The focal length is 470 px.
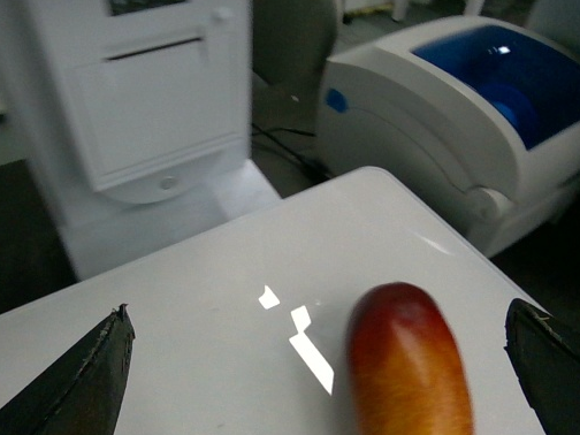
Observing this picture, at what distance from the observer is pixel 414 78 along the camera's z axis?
386 mm

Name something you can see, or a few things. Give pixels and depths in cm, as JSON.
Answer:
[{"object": "mango", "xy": [407, 386], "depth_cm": 22.5}, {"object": "scale", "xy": [154, 98], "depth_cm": 30.2}]

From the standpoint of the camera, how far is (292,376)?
28.3 centimetres

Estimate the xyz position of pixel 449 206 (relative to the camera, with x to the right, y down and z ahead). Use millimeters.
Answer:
(134, -9, 396)

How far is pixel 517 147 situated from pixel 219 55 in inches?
8.96

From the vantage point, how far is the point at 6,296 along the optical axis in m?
0.400

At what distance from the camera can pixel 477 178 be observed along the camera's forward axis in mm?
369

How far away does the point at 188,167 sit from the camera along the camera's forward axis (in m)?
0.389

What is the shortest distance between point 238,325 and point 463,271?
17.0 centimetres

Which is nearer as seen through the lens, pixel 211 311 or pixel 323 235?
pixel 211 311

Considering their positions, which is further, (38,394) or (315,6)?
(315,6)

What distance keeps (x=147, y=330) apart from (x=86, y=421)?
0.232 metres

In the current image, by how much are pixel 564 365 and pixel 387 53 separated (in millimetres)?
371

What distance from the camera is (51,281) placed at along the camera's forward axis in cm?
41.3

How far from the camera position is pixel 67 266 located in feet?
1.401

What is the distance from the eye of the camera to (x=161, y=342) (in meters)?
0.296

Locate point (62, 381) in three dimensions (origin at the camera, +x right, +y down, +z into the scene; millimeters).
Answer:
(-37, 27, 75)

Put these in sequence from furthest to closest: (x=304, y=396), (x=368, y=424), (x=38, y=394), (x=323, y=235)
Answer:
1. (x=323, y=235)
2. (x=304, y=396)
3. (x=368, y=424)
4. (x=38, y=394)
